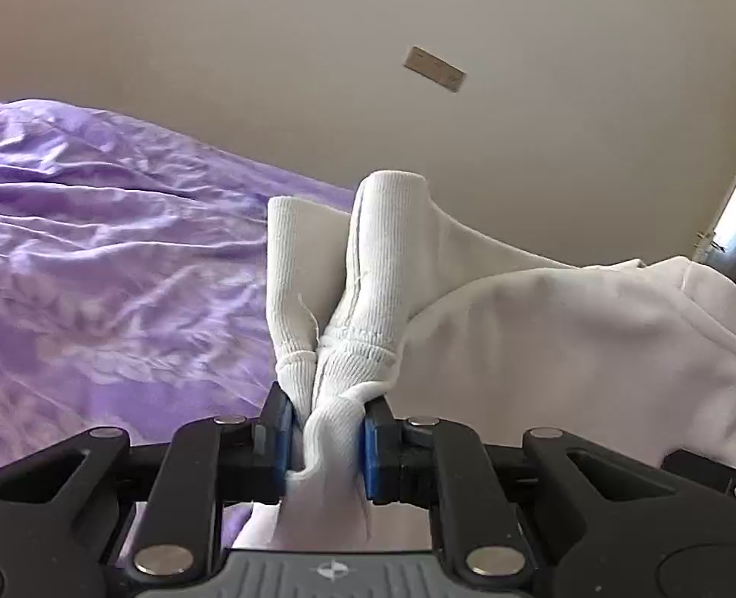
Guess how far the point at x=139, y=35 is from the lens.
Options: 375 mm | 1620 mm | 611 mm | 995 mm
1620 mm

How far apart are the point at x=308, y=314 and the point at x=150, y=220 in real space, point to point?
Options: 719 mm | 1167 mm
719 mm

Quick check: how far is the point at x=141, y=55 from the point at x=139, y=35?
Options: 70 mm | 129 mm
70 mm

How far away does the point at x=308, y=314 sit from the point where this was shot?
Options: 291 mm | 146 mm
146 mm

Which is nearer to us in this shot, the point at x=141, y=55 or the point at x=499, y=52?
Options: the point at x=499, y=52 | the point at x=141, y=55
the point at x=141, y=55

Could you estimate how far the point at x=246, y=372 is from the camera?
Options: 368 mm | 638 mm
638 mm

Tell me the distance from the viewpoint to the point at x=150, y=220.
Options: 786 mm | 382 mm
786 mm

